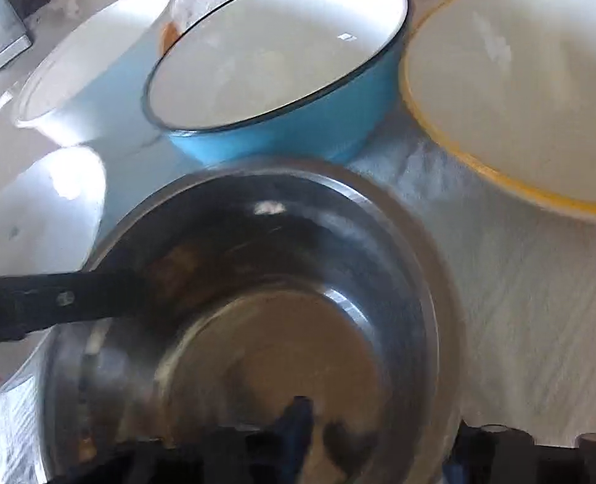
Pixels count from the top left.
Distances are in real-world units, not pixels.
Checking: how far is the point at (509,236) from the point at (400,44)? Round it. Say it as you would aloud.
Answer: Ten centimetres
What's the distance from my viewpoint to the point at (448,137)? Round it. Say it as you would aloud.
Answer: Sixteen centimetres
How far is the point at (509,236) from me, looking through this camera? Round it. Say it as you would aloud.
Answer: Nineteen centimetres
